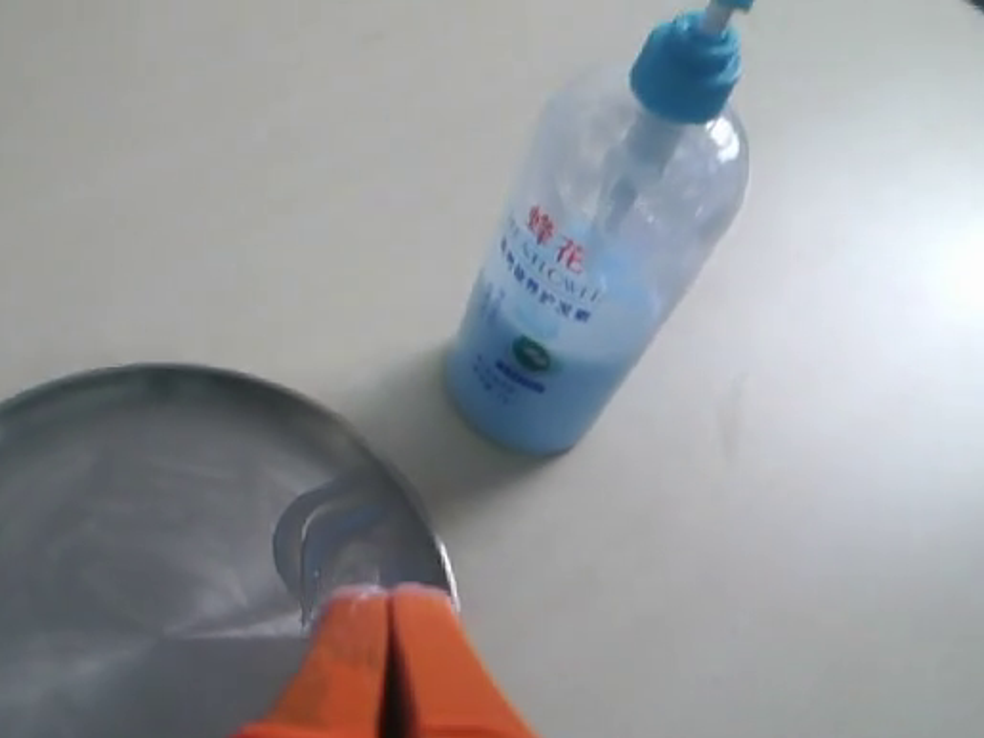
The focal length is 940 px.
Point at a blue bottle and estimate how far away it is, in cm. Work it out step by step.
Position in the image: (629, 192)
Endpoints: (520, 179), (708, 255)
Span in pixels = √((708 − 520)² + (255 − 179)²) = 203 px
True span ≈ 7.9 cm
Distance from the camera = focal length × true span ÷ span in pixels = 940 × 7.9 ÷ 203 = 36.6 cm
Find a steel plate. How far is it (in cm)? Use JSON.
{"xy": [81, 593], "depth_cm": 41.0}
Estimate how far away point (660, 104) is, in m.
0.333
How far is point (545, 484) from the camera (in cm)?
47.8
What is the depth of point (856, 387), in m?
0.544
